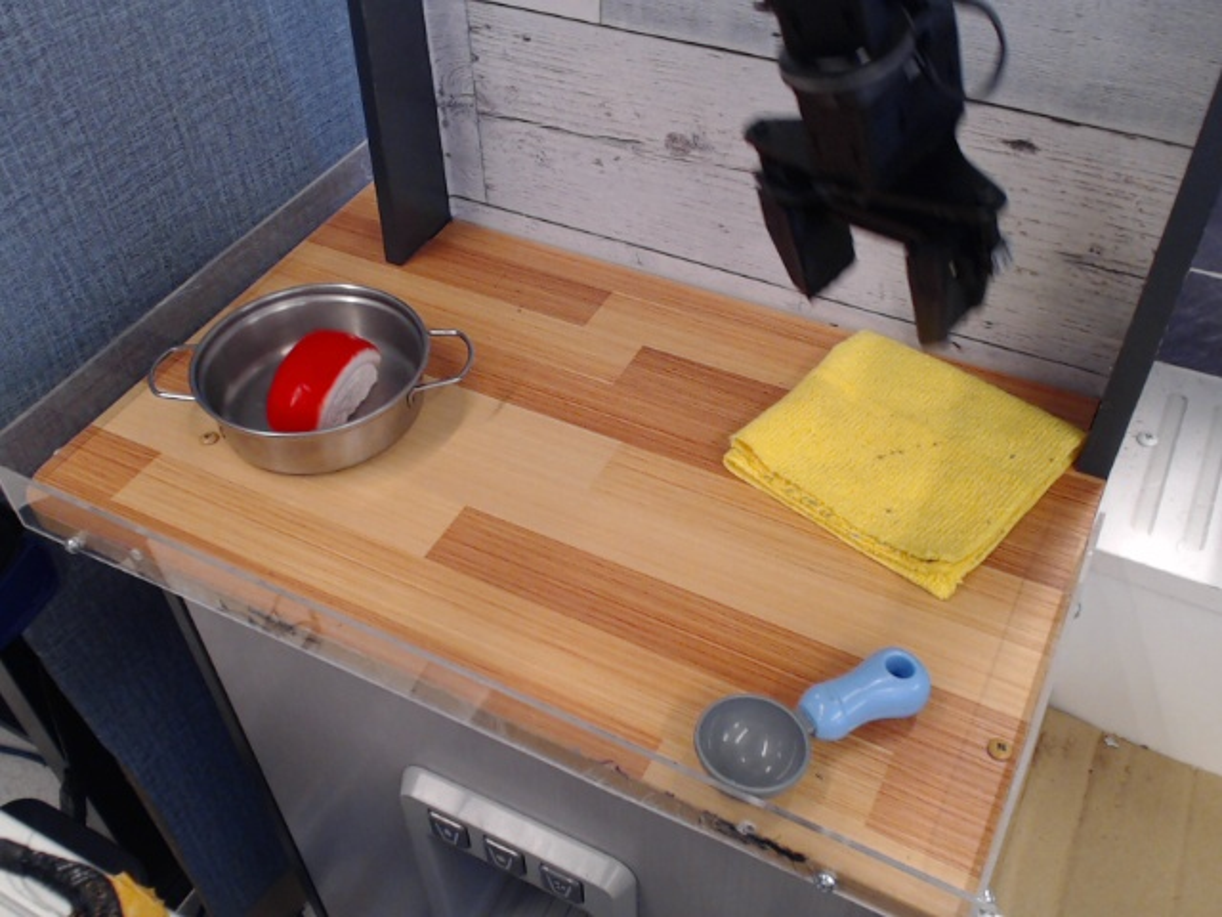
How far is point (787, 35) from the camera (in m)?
0.340
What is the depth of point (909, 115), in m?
0.363
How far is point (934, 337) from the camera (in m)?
0.402
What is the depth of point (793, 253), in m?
0.428
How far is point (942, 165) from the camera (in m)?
0.369
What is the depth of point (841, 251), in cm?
44.3
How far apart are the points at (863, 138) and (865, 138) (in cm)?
0.1
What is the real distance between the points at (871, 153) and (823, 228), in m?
0.070
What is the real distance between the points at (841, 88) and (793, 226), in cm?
8.1
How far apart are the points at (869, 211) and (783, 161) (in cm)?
3.8
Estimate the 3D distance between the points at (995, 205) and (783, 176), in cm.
8.4
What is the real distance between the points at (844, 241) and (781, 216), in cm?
3.9
